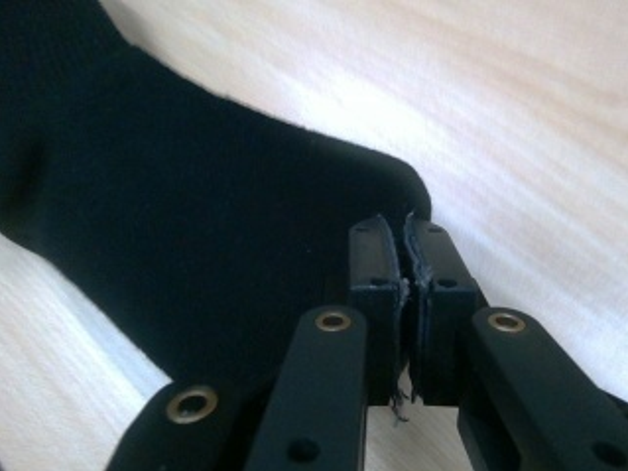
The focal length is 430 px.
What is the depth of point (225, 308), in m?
0.131
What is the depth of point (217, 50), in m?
0.218
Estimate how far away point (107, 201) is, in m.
0.161
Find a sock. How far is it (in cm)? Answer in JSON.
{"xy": [188, 203], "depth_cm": 15.8}
